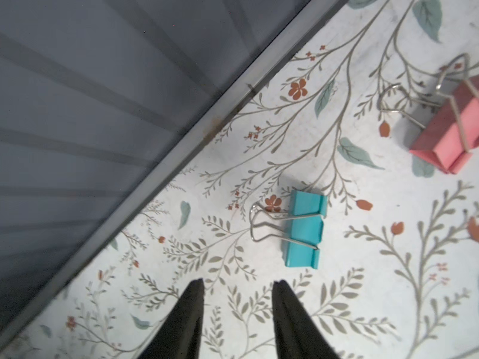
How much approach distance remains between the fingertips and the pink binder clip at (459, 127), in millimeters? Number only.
48
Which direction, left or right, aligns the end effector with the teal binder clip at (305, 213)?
right
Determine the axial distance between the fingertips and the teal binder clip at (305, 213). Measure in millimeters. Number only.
58
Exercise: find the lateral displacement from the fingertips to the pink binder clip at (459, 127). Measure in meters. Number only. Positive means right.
0.119
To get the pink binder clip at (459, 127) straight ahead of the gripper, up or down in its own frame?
up
